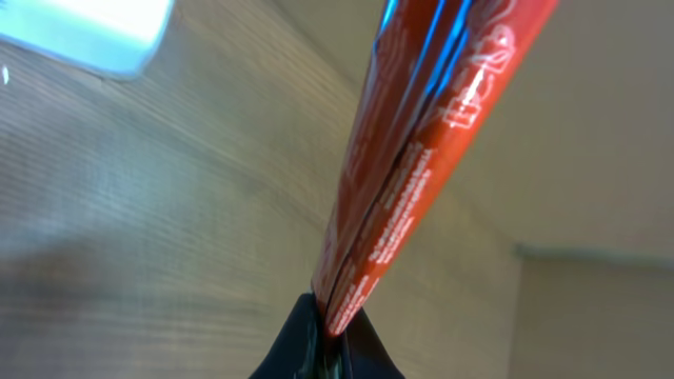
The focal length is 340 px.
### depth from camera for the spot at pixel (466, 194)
0.536 m.

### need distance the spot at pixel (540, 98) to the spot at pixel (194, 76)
0.308 m.

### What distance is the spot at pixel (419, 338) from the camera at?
0.446 m.

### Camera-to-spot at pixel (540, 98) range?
0.320 m.

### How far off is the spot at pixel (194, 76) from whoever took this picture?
0.259 m.

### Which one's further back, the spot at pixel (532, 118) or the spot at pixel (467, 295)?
The spot at pixel (467, 295).

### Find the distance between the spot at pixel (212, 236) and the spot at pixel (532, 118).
0.327 m.

